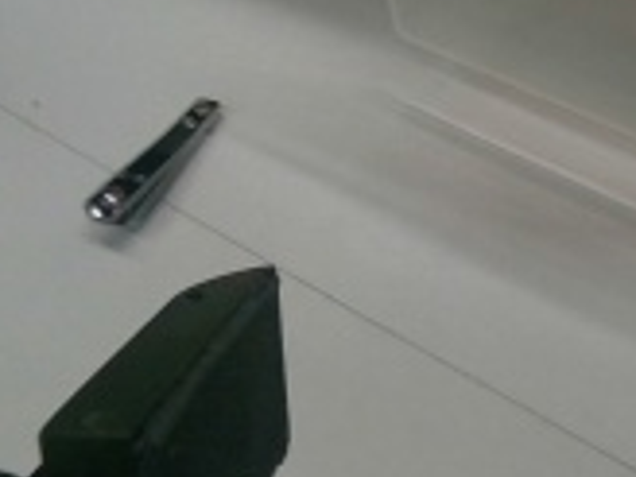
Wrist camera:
Input: What distance separates the nail clipper located at (153, 164) from the camera? No need to be exact. Tell me briefly.
Output: 27 centimeters or so.
Input: How far away from the viewer does the spot at (281, 71) sit? No need to be exact. Answer in a sentence.
Output: It's about 30 centimeters away.
Input: What distance separates the spot at (36, 409) from the camera? No need to be exact. Answer in a sentence.
Output: It's 23 centimeters away.
